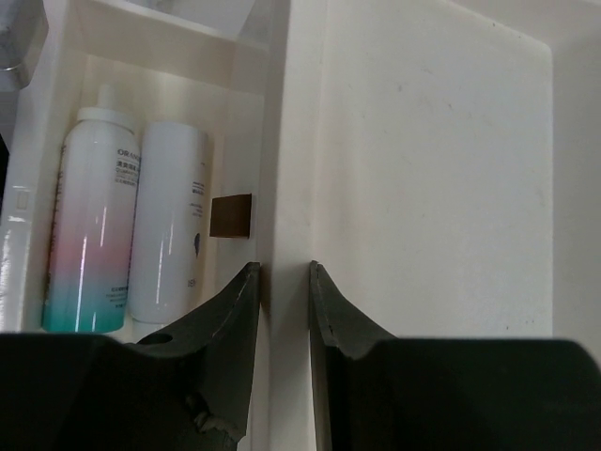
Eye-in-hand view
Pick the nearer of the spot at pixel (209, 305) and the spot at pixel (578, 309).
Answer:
The nearer to the camera, of the spot at pixel (209, 305) and the spot at pixel (578, 309), is the spot at pixel (209, 305).
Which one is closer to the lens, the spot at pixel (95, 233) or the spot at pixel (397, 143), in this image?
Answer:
Measured from the camera, the closer of the spot at pixel (95, 233) and the spot at pixel (397, 143) is the spot at pixel (397, 143).
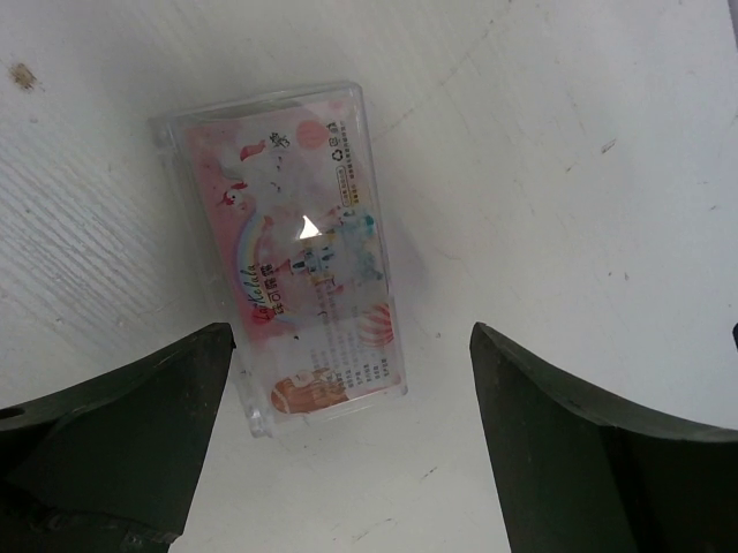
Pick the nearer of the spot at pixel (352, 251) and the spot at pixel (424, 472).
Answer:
The nearer to the camera, of the spot at pixel (352, 251) and the spot at pixel (424, 472), is the spot at pixel (352, 251).
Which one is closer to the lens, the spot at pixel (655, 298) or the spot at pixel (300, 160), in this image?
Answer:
Measured from the camera, the closer of the spot at pixel (655, 298) and the spot at pixel (300, 160) is the spot at pixel (300, 160).
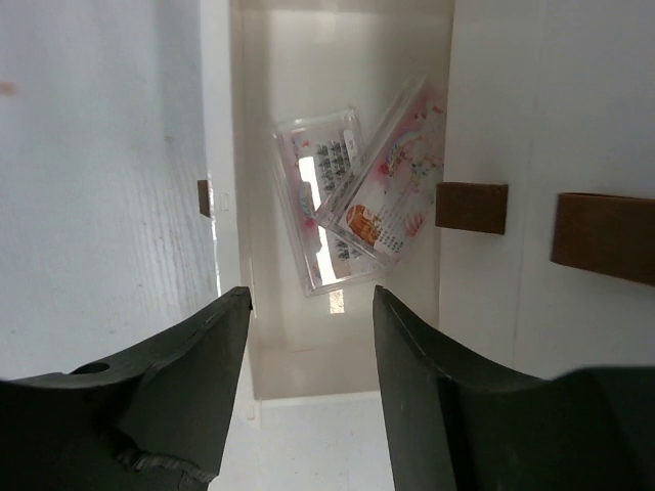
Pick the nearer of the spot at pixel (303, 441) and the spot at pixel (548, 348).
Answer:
The nearer to the camera, of the spot at pixel (303, 441) and the spot at pixel (548, 348), is the spot at pixel (548, 348).
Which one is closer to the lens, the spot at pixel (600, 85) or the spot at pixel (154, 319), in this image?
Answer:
Measured from the camera, the closer of the spot at pixel (600, 85) and the spot at pixel (154, 319) is the spot at pixel (600, 85).
